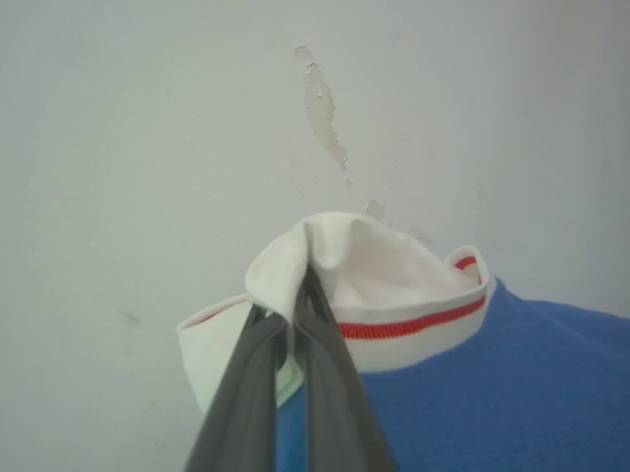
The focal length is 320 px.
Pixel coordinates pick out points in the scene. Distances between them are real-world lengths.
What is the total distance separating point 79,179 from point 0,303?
0.363 feet

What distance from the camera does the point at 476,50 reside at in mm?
302

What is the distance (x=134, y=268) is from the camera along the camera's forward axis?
0.255 meters

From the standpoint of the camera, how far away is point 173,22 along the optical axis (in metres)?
0.256

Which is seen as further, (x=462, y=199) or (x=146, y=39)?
(x=462, y=199)

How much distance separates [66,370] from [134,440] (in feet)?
0.269

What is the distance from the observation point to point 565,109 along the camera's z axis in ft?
1.011

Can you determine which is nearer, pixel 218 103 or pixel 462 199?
pixel 218 103

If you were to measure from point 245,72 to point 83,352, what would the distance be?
0.266m

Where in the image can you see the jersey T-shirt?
(506, 394)

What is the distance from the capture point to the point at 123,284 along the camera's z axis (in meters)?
0.254

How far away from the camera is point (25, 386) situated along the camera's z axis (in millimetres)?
237

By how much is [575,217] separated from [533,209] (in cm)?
3.8

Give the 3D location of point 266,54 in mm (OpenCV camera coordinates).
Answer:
(-42, -158, 273)

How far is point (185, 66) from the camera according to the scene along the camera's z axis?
0.258 metres

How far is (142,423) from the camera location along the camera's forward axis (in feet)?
0.874

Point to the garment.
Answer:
[538, 394]

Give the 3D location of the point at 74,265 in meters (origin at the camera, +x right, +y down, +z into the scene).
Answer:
(-0.188, 0.024, 0.243)

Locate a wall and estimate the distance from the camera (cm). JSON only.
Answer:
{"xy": [79, 163], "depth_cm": 24.0}
